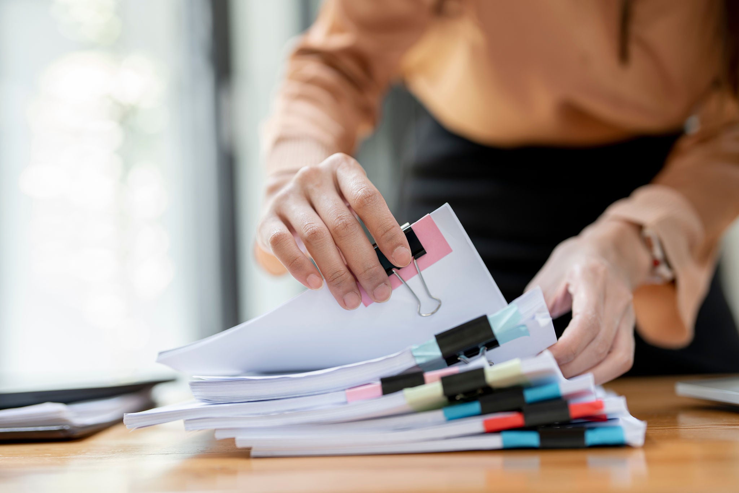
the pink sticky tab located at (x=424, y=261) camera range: 44.2 cm
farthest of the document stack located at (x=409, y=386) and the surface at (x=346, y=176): the surface at (x=346, y=176)
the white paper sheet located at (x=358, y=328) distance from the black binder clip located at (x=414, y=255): 5.9 cm
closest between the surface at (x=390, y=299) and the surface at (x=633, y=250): the surface at (x=390, y=299)
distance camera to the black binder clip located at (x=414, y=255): 44.2 cm
